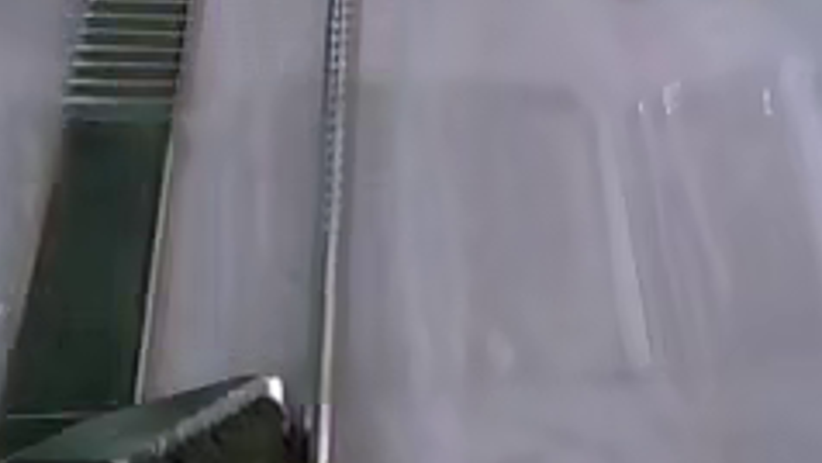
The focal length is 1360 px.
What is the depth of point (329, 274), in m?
0.121
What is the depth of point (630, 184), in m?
0.127
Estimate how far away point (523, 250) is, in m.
0.123
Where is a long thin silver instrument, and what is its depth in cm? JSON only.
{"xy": [88, 305], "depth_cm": 11.7}
